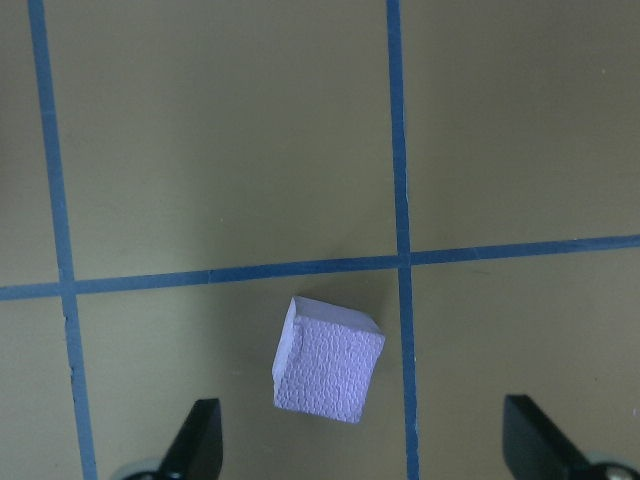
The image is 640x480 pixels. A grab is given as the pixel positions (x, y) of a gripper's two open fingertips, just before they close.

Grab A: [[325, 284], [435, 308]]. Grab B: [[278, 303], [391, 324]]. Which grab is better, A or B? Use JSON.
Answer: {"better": "B", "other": "slips"}

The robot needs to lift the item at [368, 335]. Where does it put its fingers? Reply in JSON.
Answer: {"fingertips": [[269, 340], [378, 366]]}

